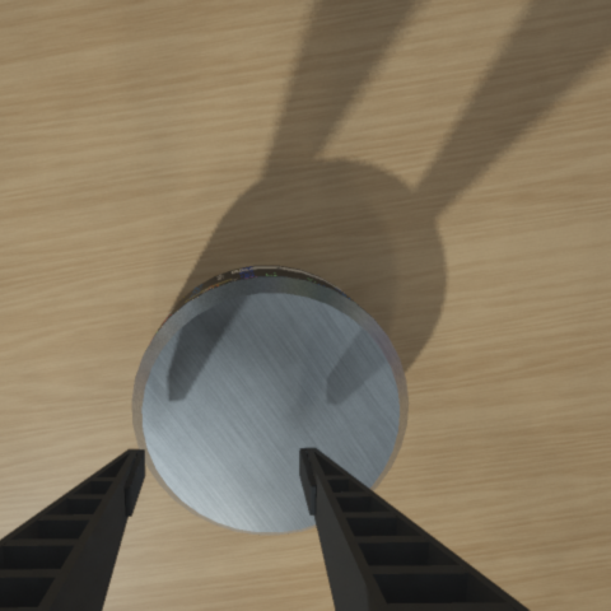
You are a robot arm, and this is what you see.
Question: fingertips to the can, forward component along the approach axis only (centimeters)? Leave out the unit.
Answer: 1.3

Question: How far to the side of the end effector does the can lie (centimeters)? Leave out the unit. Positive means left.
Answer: -1.3

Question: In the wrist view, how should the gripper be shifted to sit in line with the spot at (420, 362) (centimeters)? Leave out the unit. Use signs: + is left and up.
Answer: [-7.2, 1.4]

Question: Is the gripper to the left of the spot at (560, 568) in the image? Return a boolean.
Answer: True

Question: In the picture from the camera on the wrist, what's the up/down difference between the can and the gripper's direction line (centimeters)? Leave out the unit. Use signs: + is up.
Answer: 1.4

